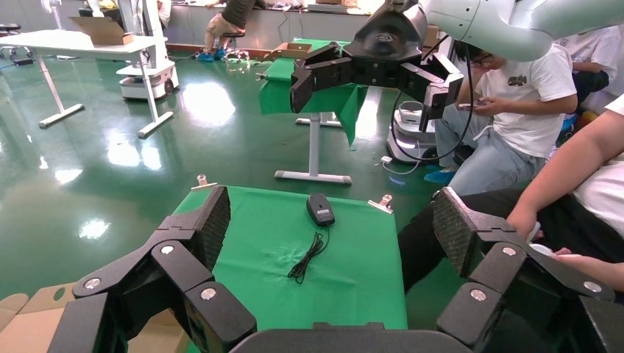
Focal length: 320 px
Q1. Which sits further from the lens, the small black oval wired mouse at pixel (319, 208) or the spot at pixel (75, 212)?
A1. the spot at pixel (75, 212)

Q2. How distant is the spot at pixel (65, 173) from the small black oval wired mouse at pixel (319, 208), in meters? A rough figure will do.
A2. 2.49 m

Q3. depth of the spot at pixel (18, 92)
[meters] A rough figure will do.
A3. 3.64 m

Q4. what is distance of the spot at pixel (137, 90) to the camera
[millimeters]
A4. 3569 mm

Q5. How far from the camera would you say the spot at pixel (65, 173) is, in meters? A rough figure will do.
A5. 2.42 m

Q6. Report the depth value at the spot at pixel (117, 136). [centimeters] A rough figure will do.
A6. 292 cm

